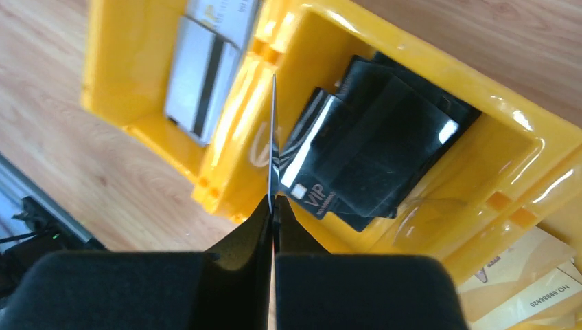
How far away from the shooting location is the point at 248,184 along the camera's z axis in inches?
7.84

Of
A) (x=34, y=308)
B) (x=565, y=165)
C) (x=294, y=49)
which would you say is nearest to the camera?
(x=34, y=308)

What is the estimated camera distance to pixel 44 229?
1.505 ft

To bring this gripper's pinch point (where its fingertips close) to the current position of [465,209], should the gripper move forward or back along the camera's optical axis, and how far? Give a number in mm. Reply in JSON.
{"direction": "back", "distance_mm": 24}

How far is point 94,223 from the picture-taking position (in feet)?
1.373

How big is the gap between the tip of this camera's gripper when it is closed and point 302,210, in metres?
0.087

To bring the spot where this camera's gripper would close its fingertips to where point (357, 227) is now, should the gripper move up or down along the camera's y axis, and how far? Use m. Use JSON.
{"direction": "down", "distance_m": 0.028}

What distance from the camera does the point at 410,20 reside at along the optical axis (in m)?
0.173

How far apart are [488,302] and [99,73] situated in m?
0.305

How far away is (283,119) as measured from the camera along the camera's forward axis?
18.6 cm

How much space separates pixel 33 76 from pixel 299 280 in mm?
481

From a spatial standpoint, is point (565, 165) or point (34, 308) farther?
point (565, 165)

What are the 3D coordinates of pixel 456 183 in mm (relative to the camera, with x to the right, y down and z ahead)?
(88, 11, 154)

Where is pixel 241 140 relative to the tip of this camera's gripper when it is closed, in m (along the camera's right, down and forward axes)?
(-0.018, -0.031, 0.007)

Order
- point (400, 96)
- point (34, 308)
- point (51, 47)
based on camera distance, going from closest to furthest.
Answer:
point (34, 308), point (400, 96), point (51, 47)

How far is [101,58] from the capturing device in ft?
0.632

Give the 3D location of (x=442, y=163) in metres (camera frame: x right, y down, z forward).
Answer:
(0.096, 0.000, 0.182)

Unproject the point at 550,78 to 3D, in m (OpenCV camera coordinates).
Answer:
(0.138, -0.044, 0.154)

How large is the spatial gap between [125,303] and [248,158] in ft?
0.463

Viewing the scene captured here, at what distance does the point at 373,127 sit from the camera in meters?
0.186

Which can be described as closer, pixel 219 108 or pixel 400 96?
pixel 400 96

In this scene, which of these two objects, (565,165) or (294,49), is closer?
(565,165)

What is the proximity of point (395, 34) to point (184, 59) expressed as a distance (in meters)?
0.177

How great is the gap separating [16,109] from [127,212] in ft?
0.757

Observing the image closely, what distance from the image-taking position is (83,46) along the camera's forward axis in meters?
0.308

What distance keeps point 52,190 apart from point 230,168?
431 millimetres

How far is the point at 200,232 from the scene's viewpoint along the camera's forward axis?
321 mm
